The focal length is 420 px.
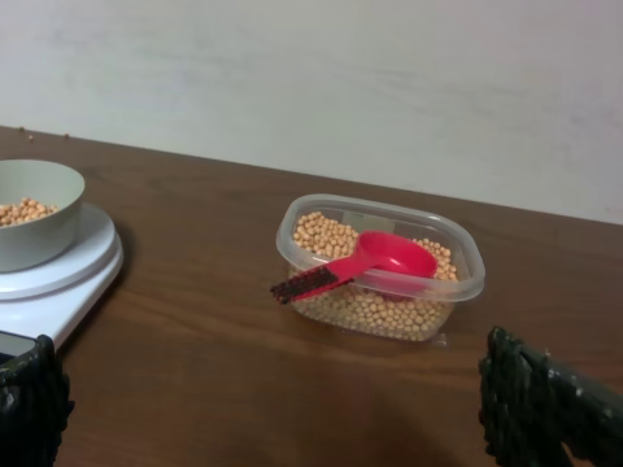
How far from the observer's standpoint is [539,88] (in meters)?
0.552

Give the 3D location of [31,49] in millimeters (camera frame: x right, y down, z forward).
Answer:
(-399, -263, 556)

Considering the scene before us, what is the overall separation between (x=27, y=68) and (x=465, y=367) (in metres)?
0.675

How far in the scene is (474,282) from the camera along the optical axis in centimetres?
30.8

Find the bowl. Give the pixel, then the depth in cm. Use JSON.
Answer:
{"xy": [1, 232], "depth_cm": 26.0}

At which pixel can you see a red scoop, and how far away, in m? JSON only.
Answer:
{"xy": [364, 263], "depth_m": 0.315}

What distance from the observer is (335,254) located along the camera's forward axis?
1.146ft

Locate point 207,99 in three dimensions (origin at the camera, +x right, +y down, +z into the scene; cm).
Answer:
(-14.8, -19.0, 58.0)

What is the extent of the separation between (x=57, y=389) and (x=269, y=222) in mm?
395

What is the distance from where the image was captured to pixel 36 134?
620 millimetres

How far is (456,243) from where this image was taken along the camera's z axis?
37.7cm

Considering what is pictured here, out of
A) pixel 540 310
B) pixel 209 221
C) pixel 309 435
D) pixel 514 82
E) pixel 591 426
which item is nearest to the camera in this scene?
pixel 591 426

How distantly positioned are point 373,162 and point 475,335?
1.024 feet

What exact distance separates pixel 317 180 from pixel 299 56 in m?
0.167

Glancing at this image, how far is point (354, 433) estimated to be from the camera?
0.889 ft

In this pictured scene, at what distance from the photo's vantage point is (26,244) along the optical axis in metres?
0.275

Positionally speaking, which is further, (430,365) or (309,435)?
(430,365)

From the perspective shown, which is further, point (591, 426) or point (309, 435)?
point (309, 435)

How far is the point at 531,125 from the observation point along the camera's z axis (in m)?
0.575
